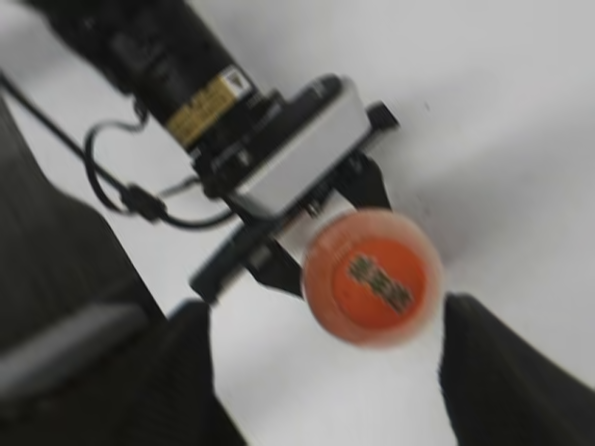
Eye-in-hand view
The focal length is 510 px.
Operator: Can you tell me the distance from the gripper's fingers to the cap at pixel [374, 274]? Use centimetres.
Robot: It's 4.4 centimeters.
